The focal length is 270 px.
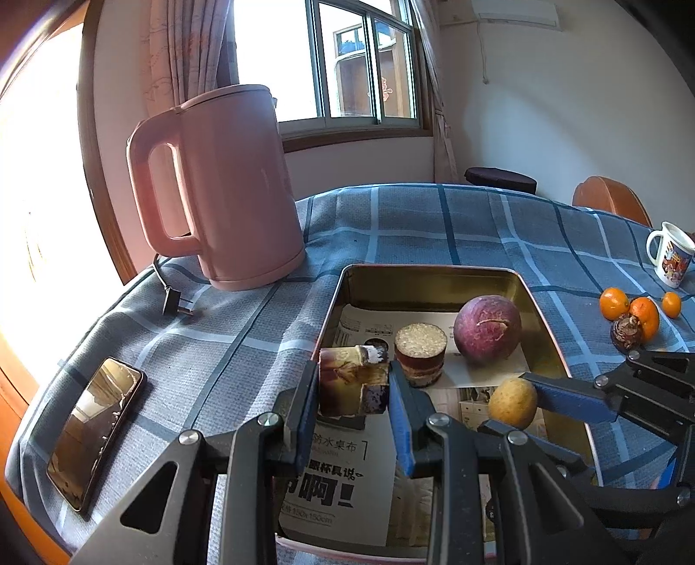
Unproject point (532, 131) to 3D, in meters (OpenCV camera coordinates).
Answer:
(1.623, -1.497, 1.602)

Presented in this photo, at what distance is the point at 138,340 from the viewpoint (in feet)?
0.72

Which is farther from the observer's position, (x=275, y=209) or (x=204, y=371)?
(x=275, y=209)

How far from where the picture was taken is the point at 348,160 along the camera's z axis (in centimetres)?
136.2

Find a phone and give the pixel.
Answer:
(92, 429)

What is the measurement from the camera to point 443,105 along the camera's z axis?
1907 mm

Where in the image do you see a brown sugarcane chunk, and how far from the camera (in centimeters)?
(343, 373), 10.6 centimeters

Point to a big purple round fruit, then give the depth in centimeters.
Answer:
(487, 328), 15.0 centimeters

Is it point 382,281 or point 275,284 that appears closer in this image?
point 382,281

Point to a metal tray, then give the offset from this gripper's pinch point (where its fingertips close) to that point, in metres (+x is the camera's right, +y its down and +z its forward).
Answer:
[431,270], offset (0.066, -0.059, 0.079)

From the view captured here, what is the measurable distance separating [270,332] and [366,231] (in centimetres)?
20.2

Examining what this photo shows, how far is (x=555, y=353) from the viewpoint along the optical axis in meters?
0.12

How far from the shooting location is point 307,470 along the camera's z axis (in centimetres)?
12.3

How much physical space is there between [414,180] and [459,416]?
85.28 inches

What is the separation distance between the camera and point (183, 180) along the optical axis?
22.1 centimetres

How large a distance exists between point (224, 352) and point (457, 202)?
0.36 metres

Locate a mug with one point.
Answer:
[670,256]

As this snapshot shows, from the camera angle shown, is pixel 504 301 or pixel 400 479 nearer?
pixel 400 479

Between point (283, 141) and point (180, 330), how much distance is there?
3.524 ft

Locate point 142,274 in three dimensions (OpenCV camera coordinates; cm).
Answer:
(-30.1, -3.7, 30.0)

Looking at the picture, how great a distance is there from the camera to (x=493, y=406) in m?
0.10

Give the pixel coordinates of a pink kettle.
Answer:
(226, 186)

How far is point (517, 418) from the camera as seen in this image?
0.302 feet
